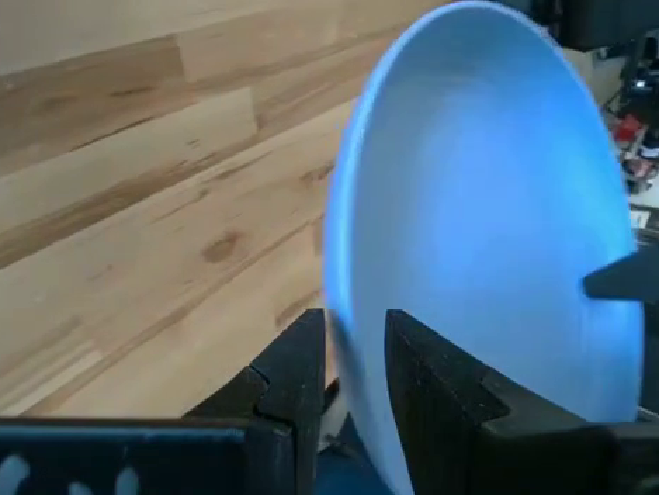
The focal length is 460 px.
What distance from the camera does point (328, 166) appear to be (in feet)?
1.388

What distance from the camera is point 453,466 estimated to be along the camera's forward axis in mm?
66

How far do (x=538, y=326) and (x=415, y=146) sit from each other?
0.112m

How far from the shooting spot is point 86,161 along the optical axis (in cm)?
25.2

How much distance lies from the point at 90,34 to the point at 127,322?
177 millimetres

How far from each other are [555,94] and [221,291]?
26.5cm

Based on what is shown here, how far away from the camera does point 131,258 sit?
0.958 feet

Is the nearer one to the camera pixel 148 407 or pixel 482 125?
pixel 482 125

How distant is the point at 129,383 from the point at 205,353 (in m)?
0.066

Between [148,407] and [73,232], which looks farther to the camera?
[148,407]

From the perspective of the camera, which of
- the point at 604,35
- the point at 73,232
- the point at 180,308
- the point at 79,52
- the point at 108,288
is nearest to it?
the point at 79,52

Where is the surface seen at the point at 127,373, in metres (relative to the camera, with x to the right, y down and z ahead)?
(-0.142, 0.089, 0.315)

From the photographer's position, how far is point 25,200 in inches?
9.21

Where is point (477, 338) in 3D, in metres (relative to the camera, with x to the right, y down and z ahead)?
(0.063, 0.039, 0.194)

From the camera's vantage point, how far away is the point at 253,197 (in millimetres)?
361

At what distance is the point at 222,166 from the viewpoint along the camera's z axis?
32.8cm

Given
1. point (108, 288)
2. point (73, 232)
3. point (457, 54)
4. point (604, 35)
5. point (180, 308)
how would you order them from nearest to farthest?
point (457, 54), point (73, 232), point (108, 288), point (180, 308), point (604, 35)

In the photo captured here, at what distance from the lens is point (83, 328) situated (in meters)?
0.280

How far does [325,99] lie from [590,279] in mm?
254

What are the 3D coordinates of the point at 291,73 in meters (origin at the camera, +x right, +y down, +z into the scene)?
(-0.030, -0.135, 0.353)

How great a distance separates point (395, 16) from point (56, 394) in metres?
0.419

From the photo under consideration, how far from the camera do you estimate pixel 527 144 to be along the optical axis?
0.221 m
